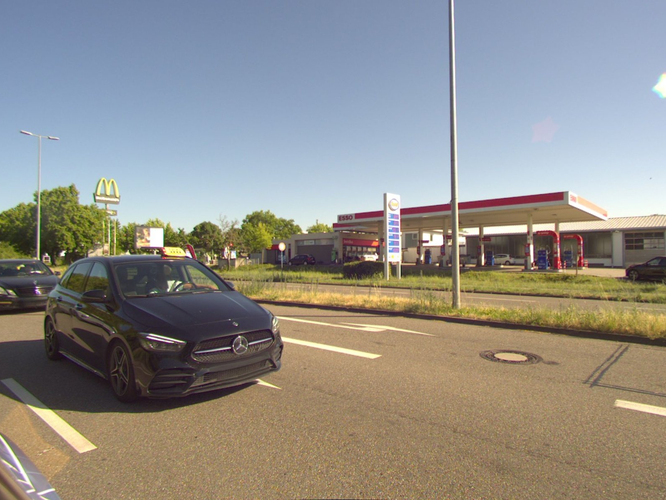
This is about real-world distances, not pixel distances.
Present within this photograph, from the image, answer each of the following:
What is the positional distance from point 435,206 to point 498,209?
19.0ft

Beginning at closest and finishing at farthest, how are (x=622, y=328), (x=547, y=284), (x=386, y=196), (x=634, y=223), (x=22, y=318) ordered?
(x=622, y=328) < (x=22, y=318) < (x=547, y=284) < (x=386, y=196) < (x=634, y=223)

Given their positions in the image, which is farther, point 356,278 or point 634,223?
point 634,223

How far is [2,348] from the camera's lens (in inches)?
282

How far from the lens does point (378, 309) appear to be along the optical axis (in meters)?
10.6

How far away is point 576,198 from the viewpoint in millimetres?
31830

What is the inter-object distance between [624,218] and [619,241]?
10383mm

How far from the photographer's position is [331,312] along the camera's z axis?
11085 mm

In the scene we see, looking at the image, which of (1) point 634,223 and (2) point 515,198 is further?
(1) point 634,223

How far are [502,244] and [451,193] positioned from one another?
51364 millimetres

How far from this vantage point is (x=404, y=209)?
40.0m

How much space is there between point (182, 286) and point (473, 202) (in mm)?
32610

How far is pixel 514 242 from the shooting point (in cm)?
5558

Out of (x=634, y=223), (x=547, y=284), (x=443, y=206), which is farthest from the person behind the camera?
(x=634, y=223)

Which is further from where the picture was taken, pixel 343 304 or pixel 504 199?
pixel 504 199

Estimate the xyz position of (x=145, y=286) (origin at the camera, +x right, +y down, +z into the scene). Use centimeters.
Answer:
(-281, 53, 630)

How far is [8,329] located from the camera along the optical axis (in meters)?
9.21

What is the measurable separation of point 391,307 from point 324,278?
2544 cm

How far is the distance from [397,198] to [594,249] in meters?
31.7

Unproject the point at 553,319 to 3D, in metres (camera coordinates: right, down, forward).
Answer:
(4.29, 1.31, 7.99)

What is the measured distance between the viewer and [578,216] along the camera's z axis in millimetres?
38724

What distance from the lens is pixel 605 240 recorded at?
48430mm

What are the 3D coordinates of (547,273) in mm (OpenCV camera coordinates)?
(17785, 1864, 33946)
